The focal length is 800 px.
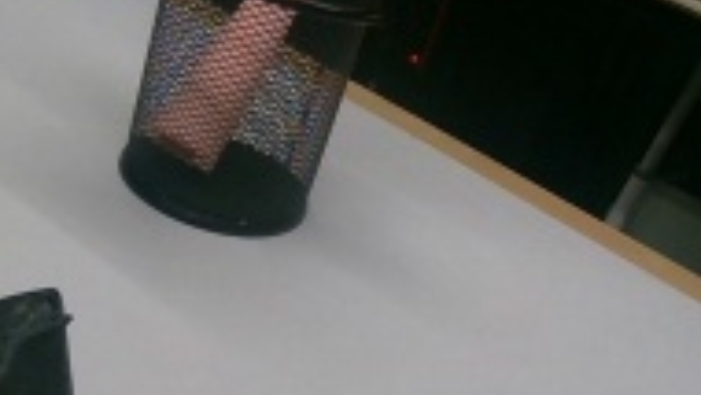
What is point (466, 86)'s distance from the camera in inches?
73.49

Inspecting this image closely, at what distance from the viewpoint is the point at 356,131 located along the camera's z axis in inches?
19.04

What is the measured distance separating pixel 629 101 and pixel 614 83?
4.9 cm

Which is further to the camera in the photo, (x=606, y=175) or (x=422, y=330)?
(x=606, y=175)

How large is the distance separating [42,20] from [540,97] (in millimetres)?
1434

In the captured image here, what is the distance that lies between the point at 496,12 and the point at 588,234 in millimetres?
1370

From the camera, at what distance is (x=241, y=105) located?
0.30 m

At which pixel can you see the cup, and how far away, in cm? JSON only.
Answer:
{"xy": [252, 83], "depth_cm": 30.1}

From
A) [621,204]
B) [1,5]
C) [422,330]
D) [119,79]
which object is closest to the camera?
[422,330]

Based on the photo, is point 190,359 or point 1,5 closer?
point 190,359

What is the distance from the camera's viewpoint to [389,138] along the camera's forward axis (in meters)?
0.49

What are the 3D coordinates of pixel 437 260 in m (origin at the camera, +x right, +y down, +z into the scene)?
(0.040, 0.029, 0.368)

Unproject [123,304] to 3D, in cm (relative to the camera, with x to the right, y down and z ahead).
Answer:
(-7.5, 3.6, 26.3)

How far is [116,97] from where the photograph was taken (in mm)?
408

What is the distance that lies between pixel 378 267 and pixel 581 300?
10.8 cm

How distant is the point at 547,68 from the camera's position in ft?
5.75

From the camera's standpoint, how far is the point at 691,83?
1587 millimetres

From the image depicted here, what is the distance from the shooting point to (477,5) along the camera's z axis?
1.83m
